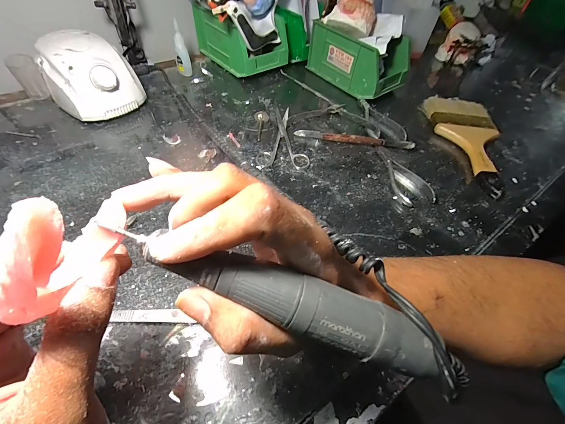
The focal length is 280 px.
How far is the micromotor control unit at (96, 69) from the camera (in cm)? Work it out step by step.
Edges: (69, 28), (109, 119)
Actual size across the view ≈ 14.5 cm
Size in the image = √((109 − 69)² + (119 − 28)²) = 99 px
Depth = focal length × actual size / size in the image = 280 × 14.5 / 99 = 41.0 cm
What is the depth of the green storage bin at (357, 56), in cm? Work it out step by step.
Edges: (308, 50), (409, 69)
Actual size across the view ≈ 19.0 cm
Size in the image = √((409 − 308)² + (69 − 50)²) = 103 px
Depth = focal length × actual size / size in the image = 280 × 19.0 / 103 = 51.7 cm
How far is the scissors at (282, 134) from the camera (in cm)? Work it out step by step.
Edges: (277, 107), (303, 170)
Actual size across the view ≈ 10.1 cm
Size in the image = √((303 − 277)² + (170 − 107)²) = 68 px
Depth = focal length × actual size / size in the image = 280 × 10.1 / 68 = 41.6 cm
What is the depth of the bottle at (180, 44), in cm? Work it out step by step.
Edges: (173, 18), (186, 77)
Actual size across the view ≈ 10.4 cm
Size in the image = √((186 − 173)² + (77 − 18)²) = 60 px
Depth = focal length × actual size / size in the image = 280 × 10.4 / 60 = 48.5 cm
